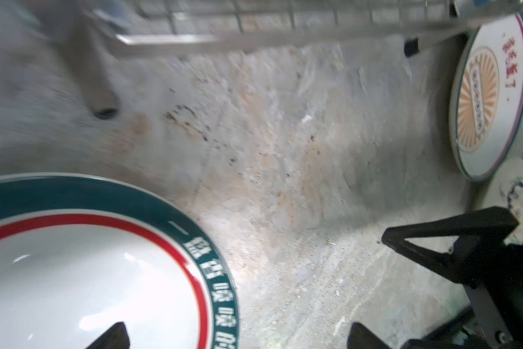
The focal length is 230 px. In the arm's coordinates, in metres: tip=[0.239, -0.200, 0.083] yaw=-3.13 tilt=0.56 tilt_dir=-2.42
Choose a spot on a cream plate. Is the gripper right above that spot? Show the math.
Cream plate: at (48, 256)
Where the gripper would land: (192, 271)
Error right in the image ≈ -0.079 m
Error up in the image ≈ 0.018 m
Image right, in the arm's axes = (cos(yaw), sin(yaw)) = (cos(-3.13), sin(-3.13)) = (-1.000, -0.012)
Image up, in the arm's axes = (-sin(yaw), cos(yaw)) = (0.012, -1.000)
Move = error right · image right + error up · image up = -0.079 · (-1.000, -0.012) + 0.018 · (0.012, -1.000) = (0.079, -0.017) m
Goal = tip + move = (0.239, -0.200) + (0.079, -0.017) = (0.318, -0.217) m
Length of the move = √(0.079² + (-0.017)²) = 0.081 m
Lined up (within 0.02 m)? 0.081 ≥ 0.02, so no
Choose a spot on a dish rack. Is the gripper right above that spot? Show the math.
Dish rack: at (143, 23)
Where the gripper would land: (192, 271)
Error right in the image ≈ -0.023 m
Error up in the image ≈ 0.145 m
Image right, in the arm's axes = (cos(yaw), sin(yaw)) = (cos(-3.13), sin(-3.13)) = (-1.000, -0.012)
Image up, in the arm's axes = (-sin(yaw), cos(yaw)) = (0.012, -1.000)
Move = error right · image right + error up · image up = -0.023 · (-1.000, -0.012) + 0.145 · (0.012, -1.000) = (0.025, -0.145) m
Goal = tip + move = (0.239, -0.200) + (0.025, -0.145) = (0.264, -0.345) m
Length of the move = √(0.025² + (-0.145)²) = 0.147 m
Lined up (within 0.02 m)? 0.147 ≥ 0.02, so no
